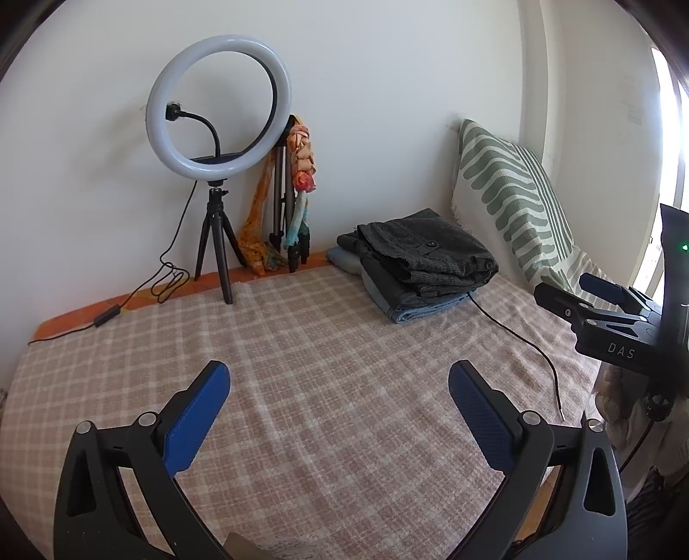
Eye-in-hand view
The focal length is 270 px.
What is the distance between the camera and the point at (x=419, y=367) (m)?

That's 0.348 m.

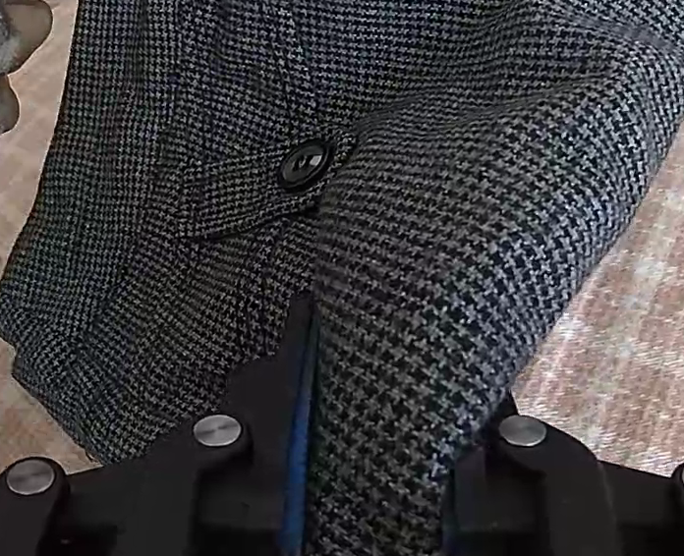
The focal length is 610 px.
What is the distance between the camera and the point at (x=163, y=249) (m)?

That's 0.172 m.

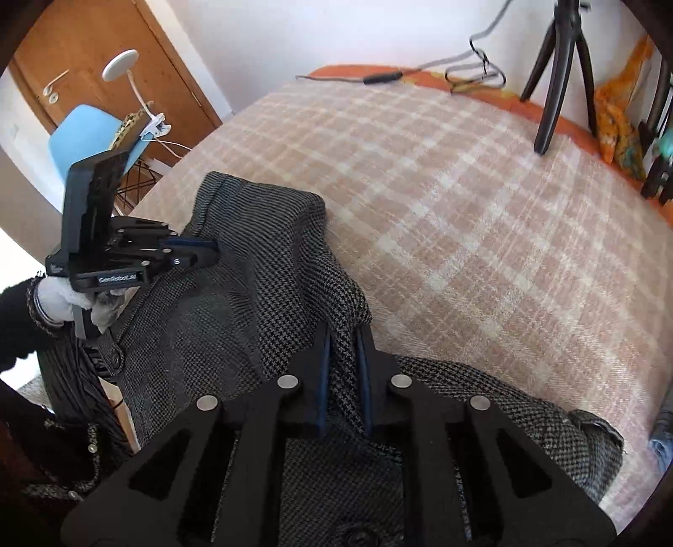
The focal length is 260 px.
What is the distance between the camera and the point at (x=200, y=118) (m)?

That's 1.289 m.

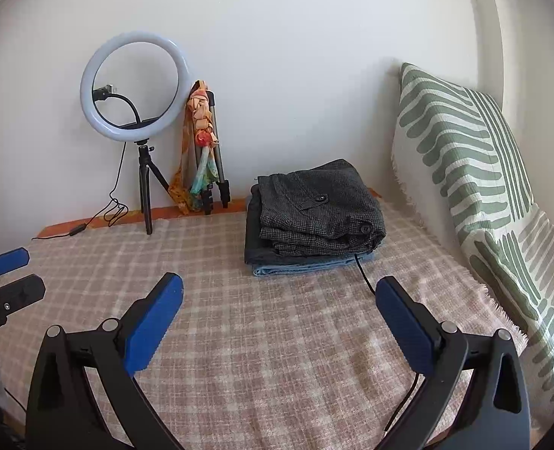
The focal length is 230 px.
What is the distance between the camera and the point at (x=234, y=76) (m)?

That's 0.478 m.

